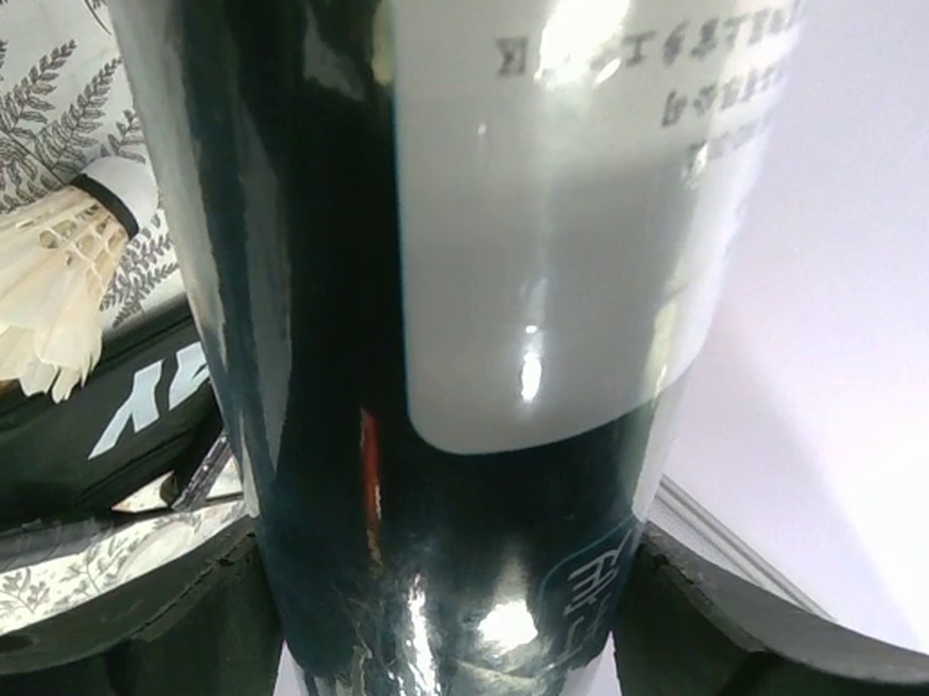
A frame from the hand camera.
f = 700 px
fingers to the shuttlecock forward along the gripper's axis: 8.6 centimeters
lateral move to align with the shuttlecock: Left 12.4 centimeters
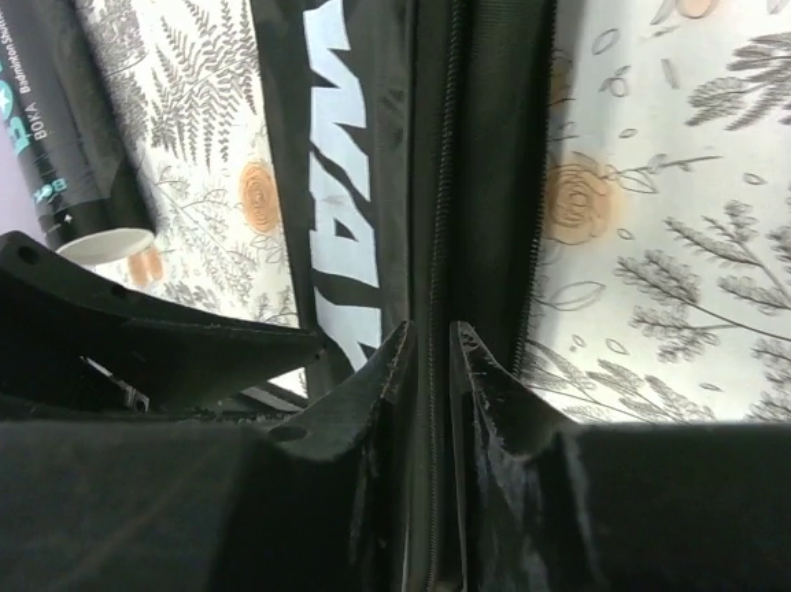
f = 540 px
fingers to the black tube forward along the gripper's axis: 25.1 centimeters
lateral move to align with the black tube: Left 26.7 centimeters
